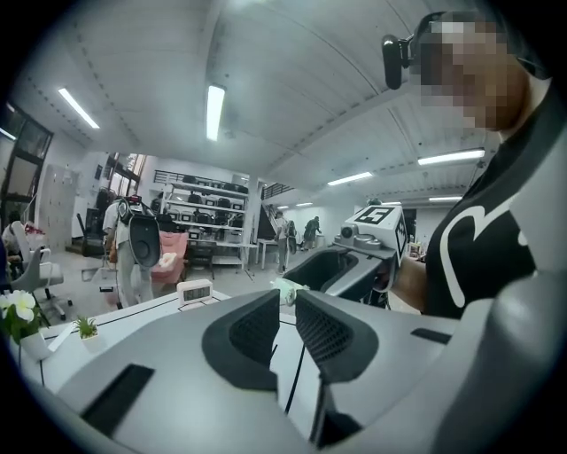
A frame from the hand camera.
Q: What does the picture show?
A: It shows a fisheye view from a gripper over a white table in a large room, with a person in a black T-shirt on the right.
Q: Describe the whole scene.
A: A gripper with dark, textured fingertips is held over a white table that has a small white clock and potted plants on it. A person in a black T-shirt stands close by on the right, next to another gripper-like device with a black-and-white marker. Behind them is a large workshop-like room with shelves, chairs and a few other people.
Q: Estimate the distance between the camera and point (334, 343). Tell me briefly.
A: The photo places point (334, 343) at a depth of 0.2 feet.
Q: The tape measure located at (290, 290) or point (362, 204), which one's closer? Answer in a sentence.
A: Measured from the camera, the closer of point (362, 204) and the tape measure located at (290, 290) is the tape measure located at (290, 290).
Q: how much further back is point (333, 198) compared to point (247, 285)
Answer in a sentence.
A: The depth gap between point (247, 285) and the farther point (333, 198) is 9.5 feet.
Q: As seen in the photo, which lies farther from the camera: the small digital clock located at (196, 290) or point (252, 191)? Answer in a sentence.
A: Seen from the camera, of the small digital clock located at (196, 290) and point (252, 191) the further one is point (252, 191).
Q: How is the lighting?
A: The room is evenly lit by bright tube lights overhead, with more light coming from the windows on the left.
